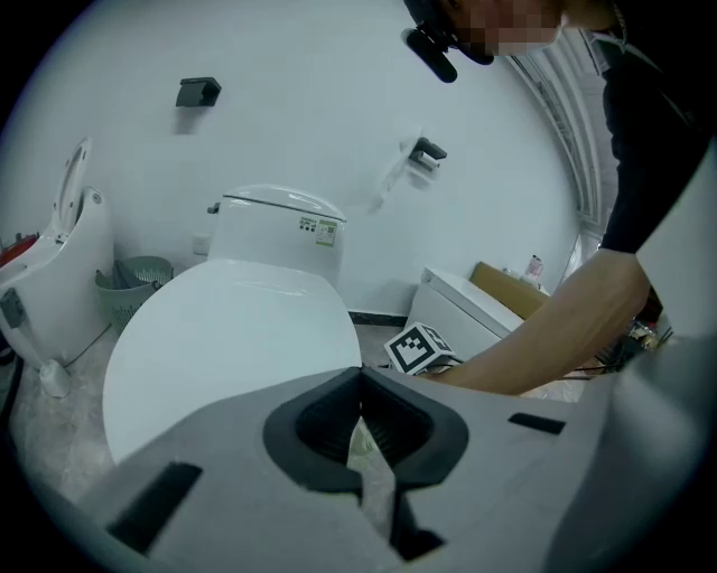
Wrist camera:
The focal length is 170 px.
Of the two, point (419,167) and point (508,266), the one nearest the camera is point (419,167).
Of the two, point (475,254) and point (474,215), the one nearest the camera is point (474,215).
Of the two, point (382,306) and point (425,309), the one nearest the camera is point (425,309).
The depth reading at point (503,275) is 1.007 meters.
